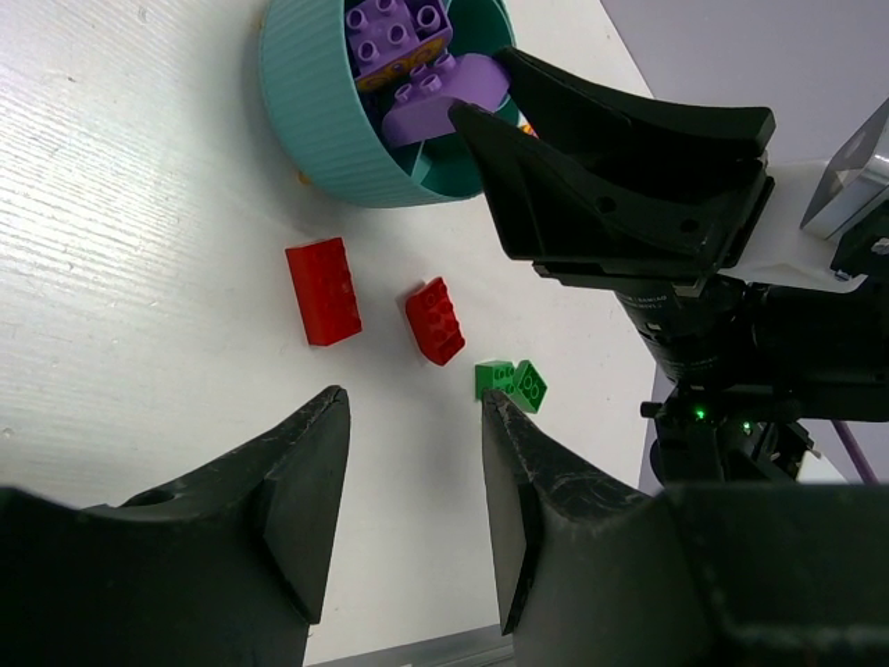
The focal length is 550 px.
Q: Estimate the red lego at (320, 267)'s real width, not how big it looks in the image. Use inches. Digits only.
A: 1.4
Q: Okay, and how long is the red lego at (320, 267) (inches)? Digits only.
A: 2.4
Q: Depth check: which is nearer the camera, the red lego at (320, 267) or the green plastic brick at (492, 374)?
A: red lego
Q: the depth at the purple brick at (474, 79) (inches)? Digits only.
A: 9.6
